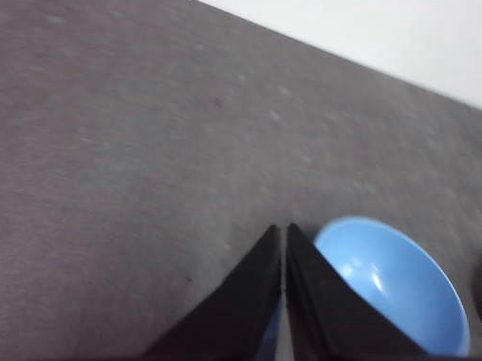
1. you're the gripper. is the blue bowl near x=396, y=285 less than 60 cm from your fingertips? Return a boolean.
true
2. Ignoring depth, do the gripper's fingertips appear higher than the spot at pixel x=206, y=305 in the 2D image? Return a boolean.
true
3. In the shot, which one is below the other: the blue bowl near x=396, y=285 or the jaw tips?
the blue bowl near x=396, y=285
